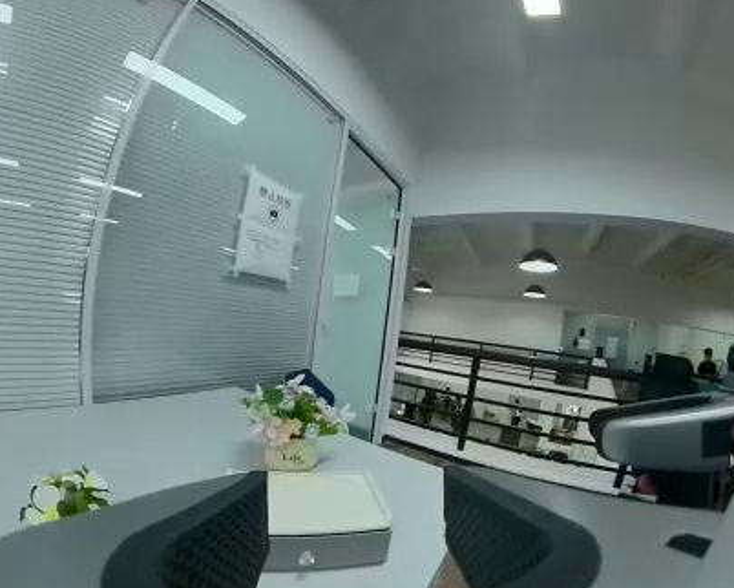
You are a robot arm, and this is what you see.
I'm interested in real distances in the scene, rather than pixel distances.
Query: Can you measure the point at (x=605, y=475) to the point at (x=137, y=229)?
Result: ~3.361 metres
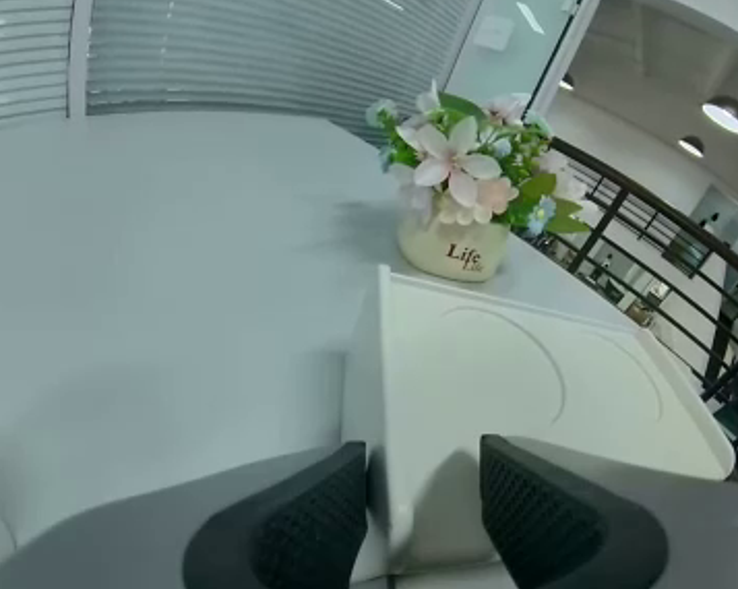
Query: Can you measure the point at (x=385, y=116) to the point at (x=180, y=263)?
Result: ~0.250 metres
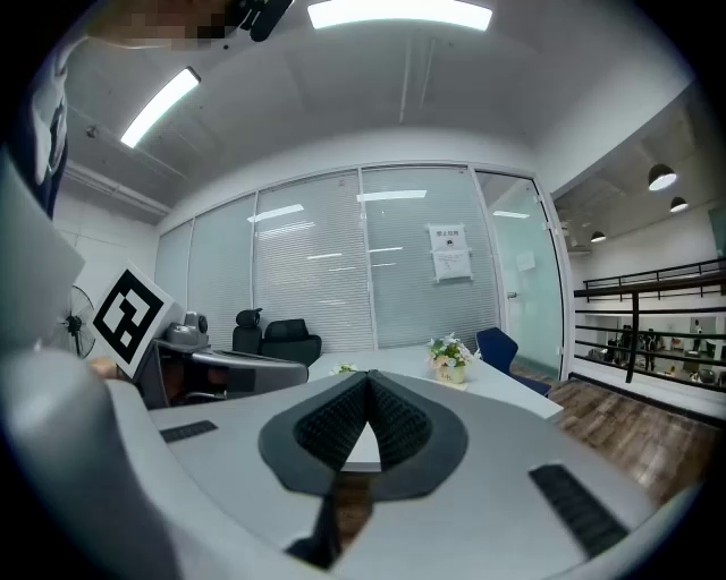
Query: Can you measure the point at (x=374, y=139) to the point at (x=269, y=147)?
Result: ~1.275 metres
